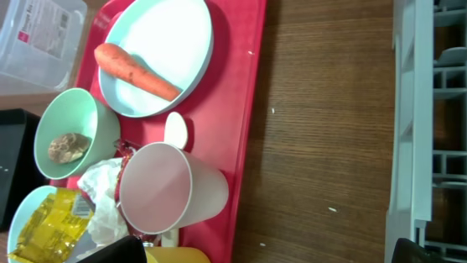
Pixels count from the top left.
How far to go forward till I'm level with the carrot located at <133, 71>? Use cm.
27.8 cm forward.
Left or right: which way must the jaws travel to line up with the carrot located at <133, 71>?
From what I can see, left.
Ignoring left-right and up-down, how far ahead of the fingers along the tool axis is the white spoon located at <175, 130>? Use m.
The white spoon located at <175, 130> is 0.233 m ahead.
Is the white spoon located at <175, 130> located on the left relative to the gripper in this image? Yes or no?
Yes
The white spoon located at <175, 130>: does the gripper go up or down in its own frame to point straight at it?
In the tool frame, the vertical direction toward the white spoon located at <175, 130> is down.
